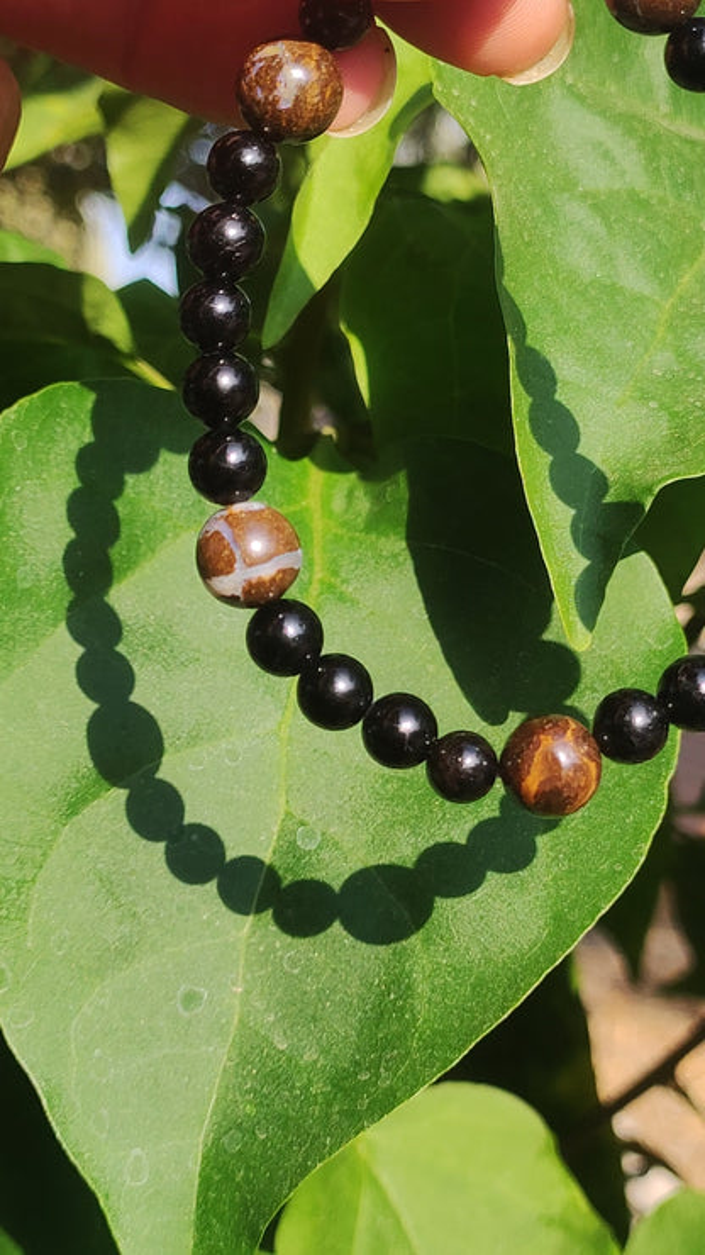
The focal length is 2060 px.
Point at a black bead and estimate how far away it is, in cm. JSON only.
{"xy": [227, 465], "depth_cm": 16.8}
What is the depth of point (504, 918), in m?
0.171
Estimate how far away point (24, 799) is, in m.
0.169
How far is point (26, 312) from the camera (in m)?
0.205
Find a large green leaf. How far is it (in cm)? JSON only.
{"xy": [446, 1186], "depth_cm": 20.3}
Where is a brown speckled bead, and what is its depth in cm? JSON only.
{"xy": [248, 553], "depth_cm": 16.5}
